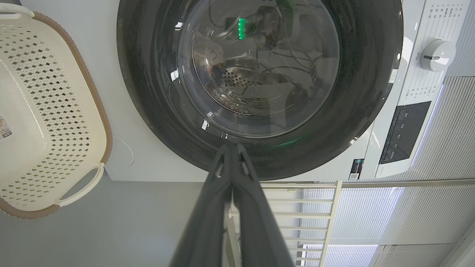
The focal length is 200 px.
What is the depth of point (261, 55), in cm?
35.7
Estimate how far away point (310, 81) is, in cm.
35.4
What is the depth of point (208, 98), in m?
0.40
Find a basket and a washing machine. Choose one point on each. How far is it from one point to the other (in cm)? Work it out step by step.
Basket: pixel (42, 131), depth ≈ 38.7 cm
Washing machine: pixel (282, 62), depth ≈ 35.4 cm
Offset across the image ≈ 48.6 cm
Depth offset = 38.7 − 35.4 = 3.3 cm
Straight-line distance = √(offset across the image² + depth offset²) = √(48.6² + 3.3²) = 48.7 cm
